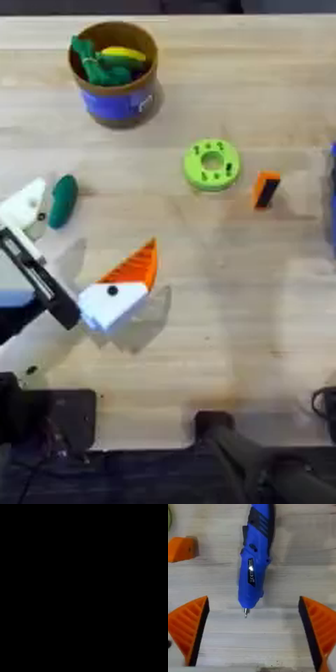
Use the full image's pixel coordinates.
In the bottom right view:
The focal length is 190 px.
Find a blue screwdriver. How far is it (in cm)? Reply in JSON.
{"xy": [254, 562], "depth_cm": 33.2}
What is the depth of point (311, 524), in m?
0.349
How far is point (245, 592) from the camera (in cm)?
34.8
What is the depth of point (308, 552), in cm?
36.2
